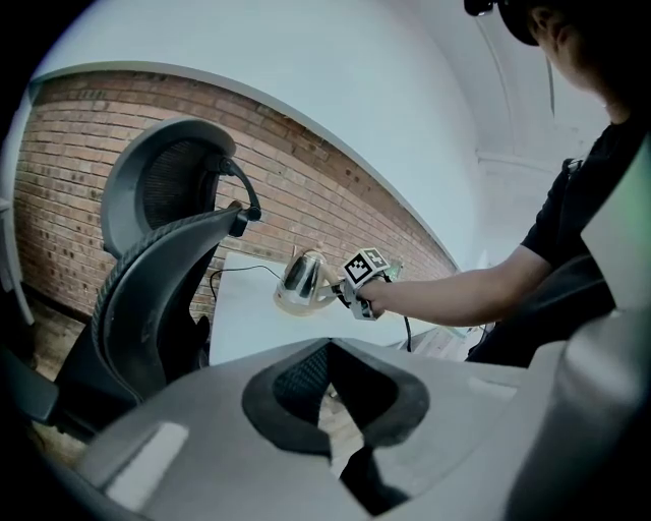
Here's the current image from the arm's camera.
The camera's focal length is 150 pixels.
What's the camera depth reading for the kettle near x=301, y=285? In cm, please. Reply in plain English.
In this image, the depth of the kettle near x=301, y=285 is roughly 45.8 centimetres.
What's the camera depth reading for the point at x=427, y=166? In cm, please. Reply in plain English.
In this image, the depth of the point at x=427, y=166 is roughly 93.5 centimetres.
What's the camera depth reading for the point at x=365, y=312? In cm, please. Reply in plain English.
In this image, the depth of the point at x=365, y=312 is roughly 35.4 centimetres.
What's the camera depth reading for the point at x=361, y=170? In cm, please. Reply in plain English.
In this image, the depth of the point at x=361, y=170 is roughly 84.4 centimetres.
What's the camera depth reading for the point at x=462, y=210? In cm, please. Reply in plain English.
In this image, the depth of the point at x=462, y=210 is roughly 147.8 centimetres.
